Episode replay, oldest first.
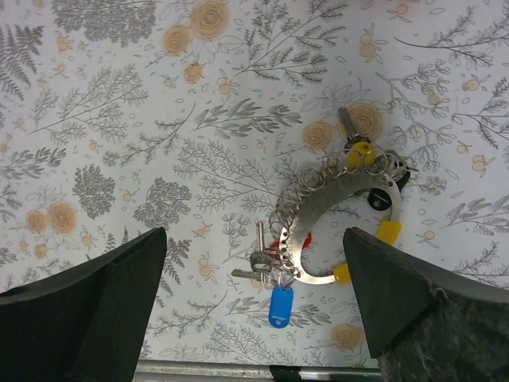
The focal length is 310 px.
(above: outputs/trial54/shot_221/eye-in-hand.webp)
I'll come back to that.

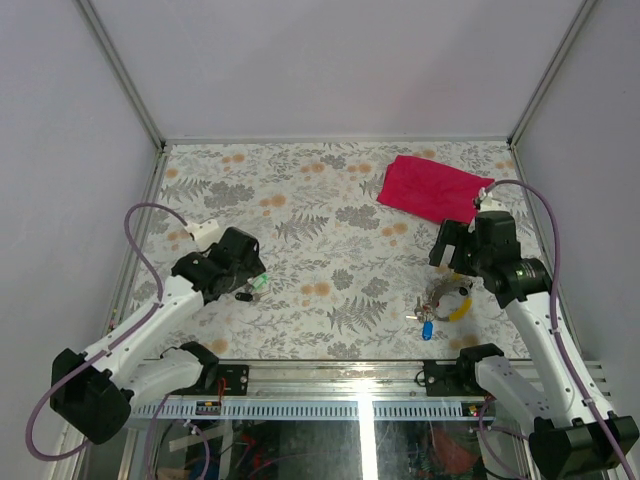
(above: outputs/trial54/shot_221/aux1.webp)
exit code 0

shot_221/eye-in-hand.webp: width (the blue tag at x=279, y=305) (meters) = 0.022
